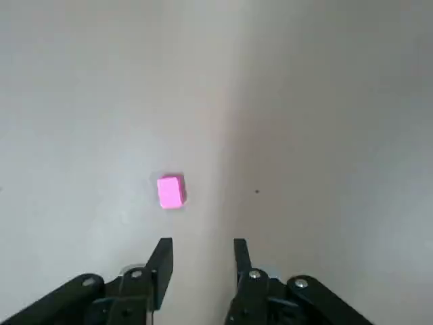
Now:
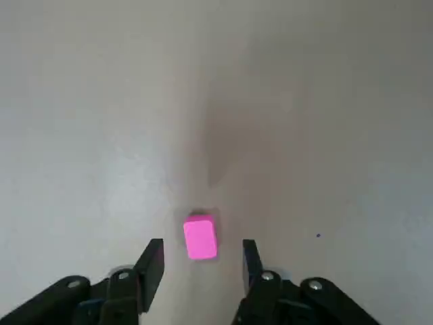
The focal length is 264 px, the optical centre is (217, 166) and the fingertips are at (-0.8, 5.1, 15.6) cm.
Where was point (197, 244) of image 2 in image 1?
[168, 196]
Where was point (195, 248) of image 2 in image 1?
[166, 199]
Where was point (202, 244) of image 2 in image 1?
[171, 195]
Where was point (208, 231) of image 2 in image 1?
[175, 185]
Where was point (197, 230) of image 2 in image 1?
[167, 185]
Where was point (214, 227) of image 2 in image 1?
[179, 183]
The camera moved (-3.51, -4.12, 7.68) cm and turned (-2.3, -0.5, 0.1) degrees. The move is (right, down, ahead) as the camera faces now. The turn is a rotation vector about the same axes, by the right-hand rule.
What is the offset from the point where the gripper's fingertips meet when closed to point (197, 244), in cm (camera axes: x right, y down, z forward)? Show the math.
In image 1: (168, 196)
Lens distortion: small
With the camera's turn undone = (168, 196) rotated by (2.3, 0.5, -0.1) degrees = (171, 185)
Parallax in y = 185 - 244 = -59 px
Pixels from centre = 185 - 166 = 19 px
Depth = (focal length × move down - pixels from centre × move ahead) / parallax = (264 × (-4.12) - 19 × 7.68) / (-59) = (-1087.68 - 145.92) / (-59) = -1233.6 / (-59) = 20.9 cm
Right of the camera = (x - centre x) × depth / focal length = (197 - 217) × 20.9 / 264 = -1.6 cm
Down from the camera = (y - centre y) × depth / focal length = (244 - 166) × 20.9 / 264 = 6.2 cm
From the fingertips = (right, down, depth) - fingertips = (-1.6, 6.2, 20.9) - (-0.8, 5.1, 15.6) = (-0.8, 1.1, 5.3) cm
Between the fingers? no
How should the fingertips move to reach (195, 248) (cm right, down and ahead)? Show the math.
In image 1: (166, 199)
Lens distortion: small
With the camera's turn undone = (166, 199) rotated by (2.3, 0.5, -0.1) degrees = (169, 188)
Parallax in y = 188 - 248 = -60 px
Pixels from centre = 188 - 166 = 22 px
Depth = (focal length × move down - pixels from centre × move ahead) / parallax = (264 × (-4.12) - 22 × 7.68) / (-60) = (-1087.68 - 168.96) / (-60) = -1256.64 / (-60) = 20.9 cm
Right of the camera = (x - centre x) × depth / focal length = (195 - 217) × 20.9 / 264 = -1.7 cm
Down from the camera = (y - centre y) × depth / focal length = (248 - 166) × 20.9 / 264 = 6.5 cm
From the fingertips = (right, down, depth) - fingertips = (-1.7, 6.5, 20.9) - (-0.8, 5.1, 15.6) = (-0.9, 1.4, 5.3) cm
Between the fingers? no
